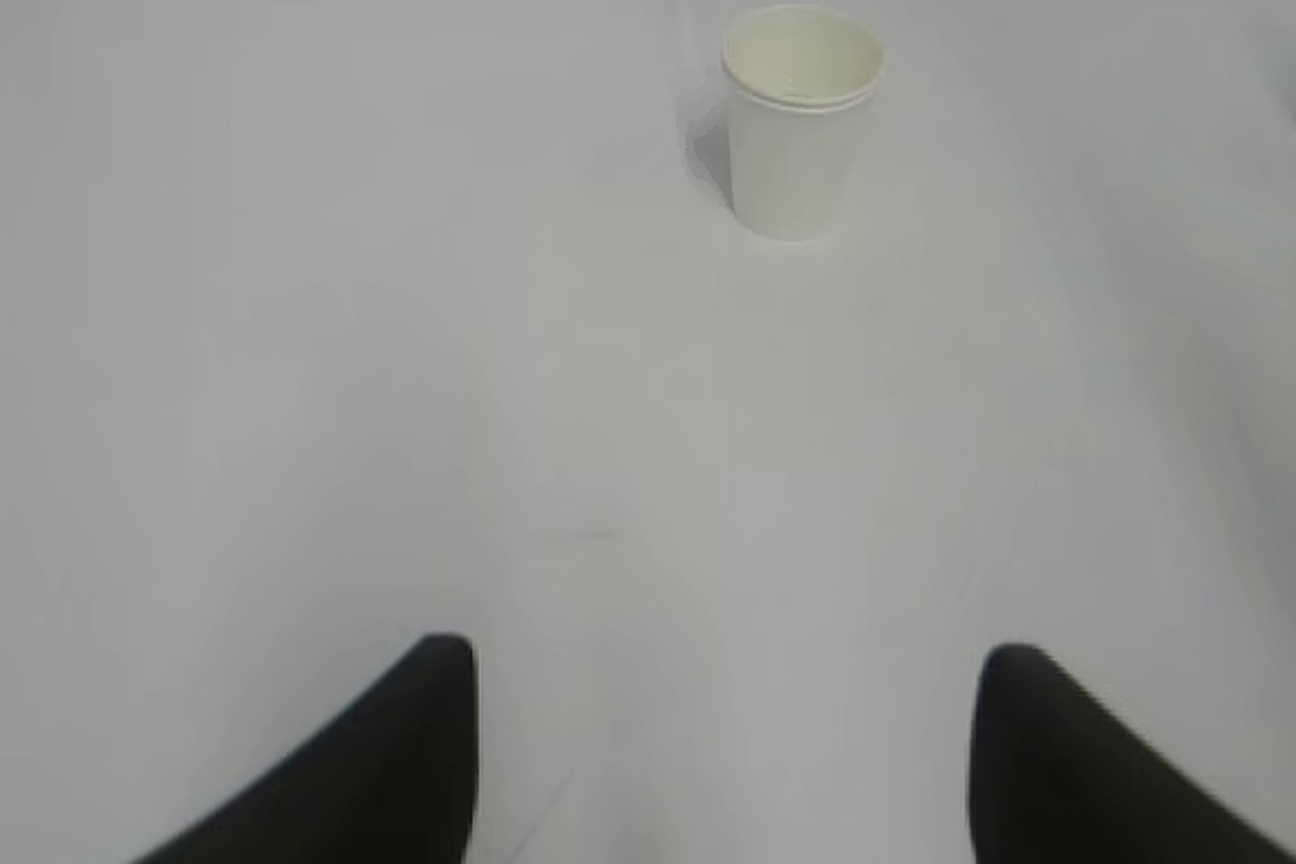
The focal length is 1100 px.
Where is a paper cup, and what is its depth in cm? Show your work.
Location: (802, 63)
Edges: (751, 227), (817, 8)
Apparent span = √((817 − 751)² + (227 − 8)²) = 229 px
Physical span ≈ 10.0 cm
Depth = focal length × physical span ÷ apparent span = 1100 × 10.0 ÷ 229 = 48.0 cm
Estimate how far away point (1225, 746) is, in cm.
36.6
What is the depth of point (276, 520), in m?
0.408
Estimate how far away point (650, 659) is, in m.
0.378
